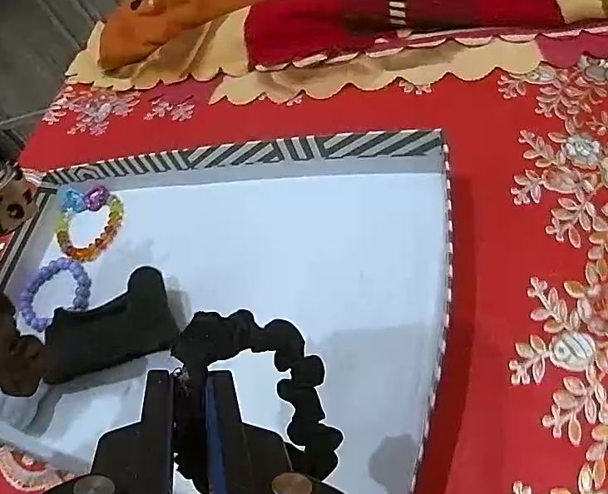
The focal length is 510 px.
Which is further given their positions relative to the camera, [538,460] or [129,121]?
[129,121]

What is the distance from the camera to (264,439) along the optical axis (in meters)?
0.10

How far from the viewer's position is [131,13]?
0.53 m

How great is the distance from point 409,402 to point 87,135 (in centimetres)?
40.7

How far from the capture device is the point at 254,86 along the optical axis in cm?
42.4

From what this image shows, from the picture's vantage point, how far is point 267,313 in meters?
0.30

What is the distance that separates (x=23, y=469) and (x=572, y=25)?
1.738 ft

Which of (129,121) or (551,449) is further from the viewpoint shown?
(129,121)

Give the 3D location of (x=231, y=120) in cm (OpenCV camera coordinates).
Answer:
(-5.7, -10.5, 41.3)

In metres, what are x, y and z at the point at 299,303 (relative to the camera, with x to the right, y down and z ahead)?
(-0.002, 0.032, 0.298)

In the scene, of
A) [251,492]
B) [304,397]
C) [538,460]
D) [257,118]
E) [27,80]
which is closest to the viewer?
[251,492]

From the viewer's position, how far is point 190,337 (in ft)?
0.46

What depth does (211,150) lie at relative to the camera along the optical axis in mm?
343

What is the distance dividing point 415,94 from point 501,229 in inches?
5.13

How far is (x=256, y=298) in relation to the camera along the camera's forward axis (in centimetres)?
30.9

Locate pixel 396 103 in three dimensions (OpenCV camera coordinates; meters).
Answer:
(0.071, -0.104, 0.366)

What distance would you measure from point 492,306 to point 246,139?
0.23 meters

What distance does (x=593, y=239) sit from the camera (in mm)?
263

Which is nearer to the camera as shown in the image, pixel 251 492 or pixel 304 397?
pixel 251 492

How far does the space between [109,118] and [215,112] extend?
0.440 ft

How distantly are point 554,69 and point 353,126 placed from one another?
165mm

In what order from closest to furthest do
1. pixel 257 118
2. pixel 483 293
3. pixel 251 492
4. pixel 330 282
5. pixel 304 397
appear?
pixel 251 492 → pixel 304 397 → pixel 483 293 → pixel 330 282 → pixel 257 118

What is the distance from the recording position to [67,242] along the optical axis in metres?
0.38
